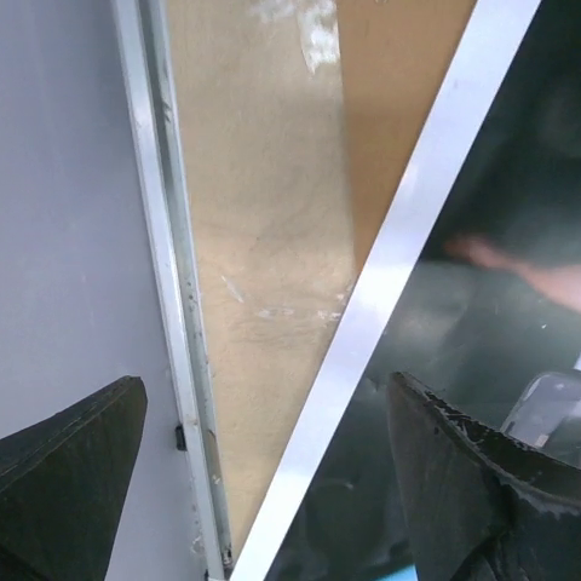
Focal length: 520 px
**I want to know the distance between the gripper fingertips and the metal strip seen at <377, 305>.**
69 mm

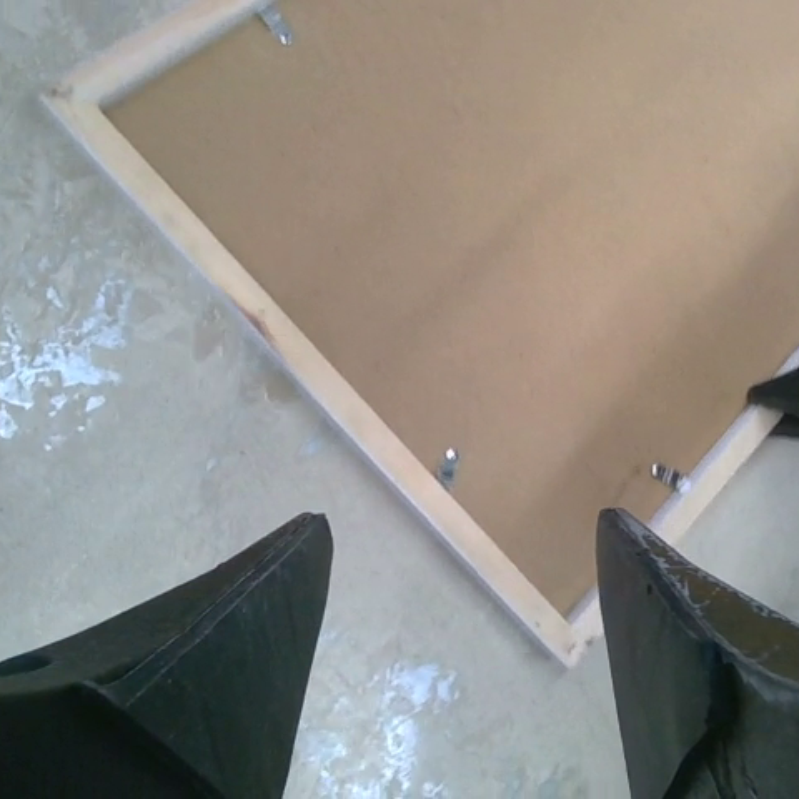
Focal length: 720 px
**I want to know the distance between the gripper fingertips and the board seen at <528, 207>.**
255 mm

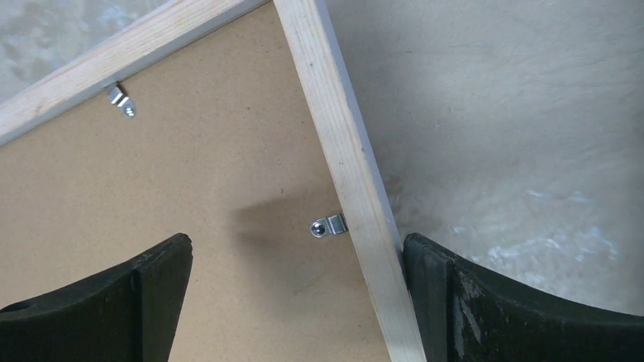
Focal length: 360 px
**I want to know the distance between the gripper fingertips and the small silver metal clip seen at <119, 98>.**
113 mm

